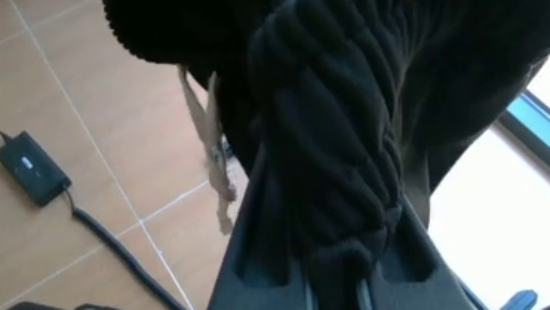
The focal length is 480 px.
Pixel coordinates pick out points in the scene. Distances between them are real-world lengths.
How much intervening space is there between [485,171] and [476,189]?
0.055 metres

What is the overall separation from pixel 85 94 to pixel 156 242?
523mm

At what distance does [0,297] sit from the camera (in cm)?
114.1

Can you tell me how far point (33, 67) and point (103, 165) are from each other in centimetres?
43.8

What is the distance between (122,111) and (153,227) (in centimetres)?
37.3

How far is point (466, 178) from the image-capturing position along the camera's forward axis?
1173mm

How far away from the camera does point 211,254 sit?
117.4 centimetres

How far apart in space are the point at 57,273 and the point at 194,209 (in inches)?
14.29

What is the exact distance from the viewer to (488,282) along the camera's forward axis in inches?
41.60

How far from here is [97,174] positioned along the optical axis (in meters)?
1.286

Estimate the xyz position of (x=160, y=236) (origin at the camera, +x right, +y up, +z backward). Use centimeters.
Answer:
(-28.3, -20.3, -119.8)

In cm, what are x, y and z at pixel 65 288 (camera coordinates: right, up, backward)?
(-49.9, -32.0, -114.7)

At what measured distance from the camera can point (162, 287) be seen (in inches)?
44.94

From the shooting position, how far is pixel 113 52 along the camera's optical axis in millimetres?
1485

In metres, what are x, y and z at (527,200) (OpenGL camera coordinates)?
(0.605, -0.110, -1.138)

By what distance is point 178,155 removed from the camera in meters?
1.304

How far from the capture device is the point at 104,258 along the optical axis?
3.860 ft

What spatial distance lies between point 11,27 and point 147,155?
697mm
